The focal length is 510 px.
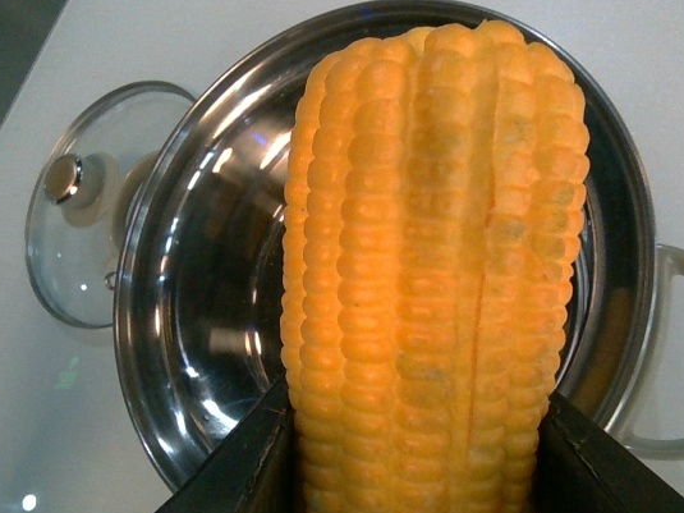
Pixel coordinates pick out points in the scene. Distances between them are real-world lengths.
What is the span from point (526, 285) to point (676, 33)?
1.055 feet

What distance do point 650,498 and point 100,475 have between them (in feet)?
1.460

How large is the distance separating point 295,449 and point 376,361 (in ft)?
0.070

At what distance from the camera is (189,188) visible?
0.906 feet

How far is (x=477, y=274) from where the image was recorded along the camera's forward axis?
76 millimetres

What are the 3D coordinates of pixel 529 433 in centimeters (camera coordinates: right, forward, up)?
(3.0, 8.0, -2.9)

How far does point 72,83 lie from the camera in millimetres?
547

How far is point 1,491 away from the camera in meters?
0.461

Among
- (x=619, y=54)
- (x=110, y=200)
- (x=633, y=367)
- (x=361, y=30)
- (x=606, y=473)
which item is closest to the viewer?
(x=606, y=473)

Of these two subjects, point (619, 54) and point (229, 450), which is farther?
point (619, 54)

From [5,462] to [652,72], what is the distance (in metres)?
0.600

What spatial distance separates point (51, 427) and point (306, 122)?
471mm

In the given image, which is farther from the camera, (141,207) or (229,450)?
(141,207)

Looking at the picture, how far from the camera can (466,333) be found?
7.6 centimetres

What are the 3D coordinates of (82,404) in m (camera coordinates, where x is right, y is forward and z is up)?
(-0.220, 0.438, -0.126)

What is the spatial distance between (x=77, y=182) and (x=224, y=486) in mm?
405

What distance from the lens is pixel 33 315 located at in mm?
491

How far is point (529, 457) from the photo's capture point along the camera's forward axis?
0.081 metres

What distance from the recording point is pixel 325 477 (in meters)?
0.081

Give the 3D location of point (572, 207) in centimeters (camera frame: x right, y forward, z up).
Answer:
(3.6, 7.9, 0.8)

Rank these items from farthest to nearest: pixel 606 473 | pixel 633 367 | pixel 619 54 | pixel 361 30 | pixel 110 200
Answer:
pixel 110 200, pixel 619 54, pixel 361 30, pixel 633 367, pixel 606 473

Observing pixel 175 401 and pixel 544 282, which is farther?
pixel 175 401

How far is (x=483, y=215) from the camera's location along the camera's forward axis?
0.250 feet
